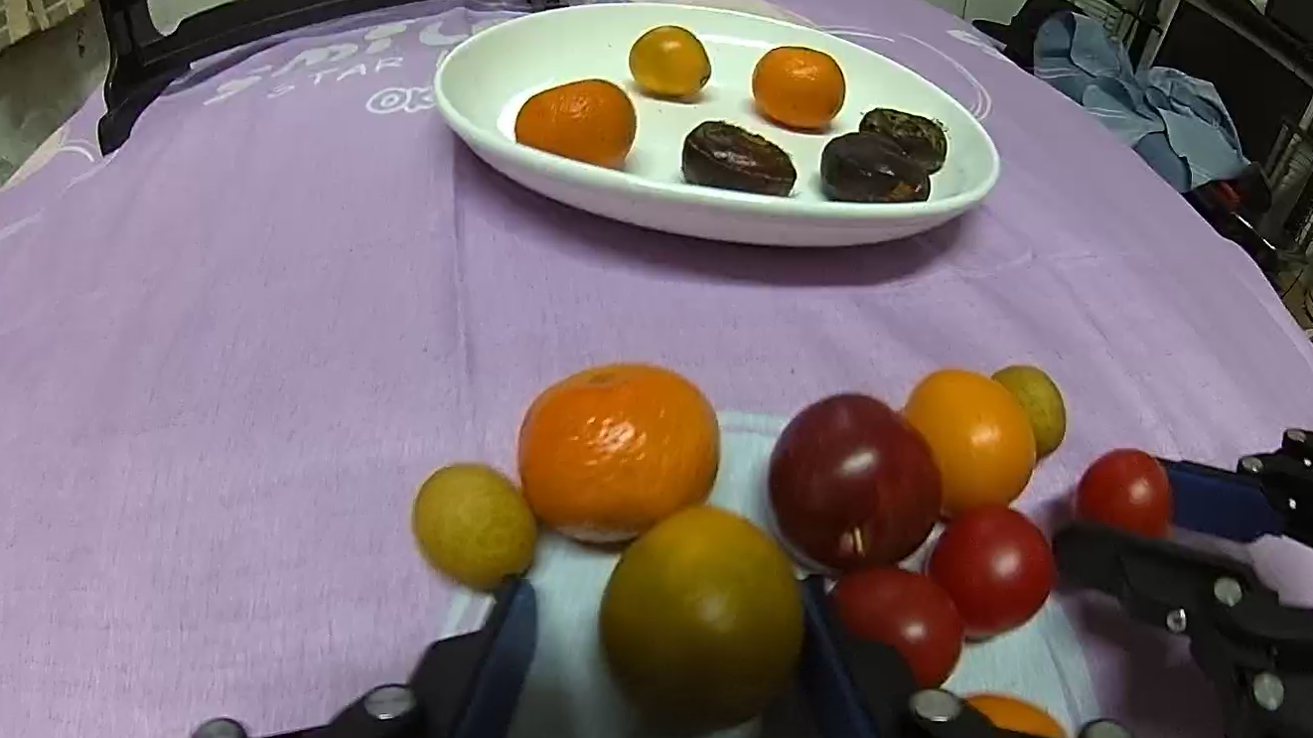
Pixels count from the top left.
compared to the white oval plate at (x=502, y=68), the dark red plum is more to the right in this shot.
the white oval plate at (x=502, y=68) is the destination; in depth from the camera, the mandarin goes farther
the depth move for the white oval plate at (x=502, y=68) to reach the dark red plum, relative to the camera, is closer
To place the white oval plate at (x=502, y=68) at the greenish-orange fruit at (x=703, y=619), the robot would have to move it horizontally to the right in the image.
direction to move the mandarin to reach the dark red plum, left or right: right
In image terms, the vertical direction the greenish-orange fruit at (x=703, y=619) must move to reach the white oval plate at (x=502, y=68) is up.
